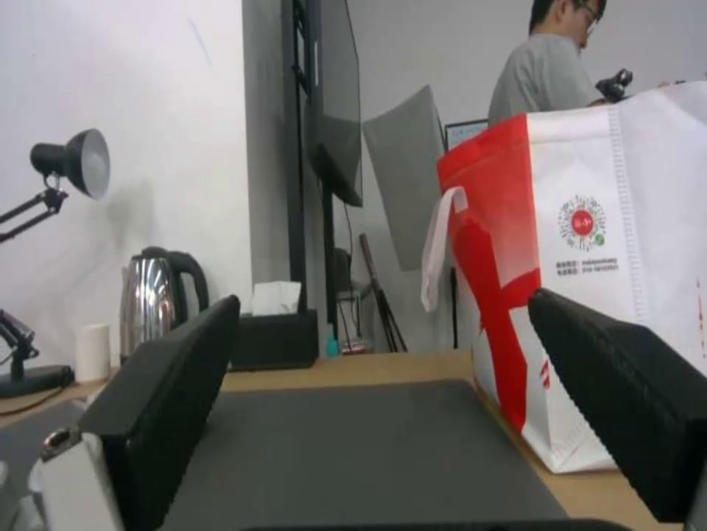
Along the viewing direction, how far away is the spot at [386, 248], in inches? 128.8 in
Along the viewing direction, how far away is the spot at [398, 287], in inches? 129.6 in
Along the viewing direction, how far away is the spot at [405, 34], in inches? 118.1 in
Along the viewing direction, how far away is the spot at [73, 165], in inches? 30.5 in
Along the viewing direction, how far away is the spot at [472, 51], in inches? 113.7 in
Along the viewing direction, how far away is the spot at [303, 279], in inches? 42.0 in
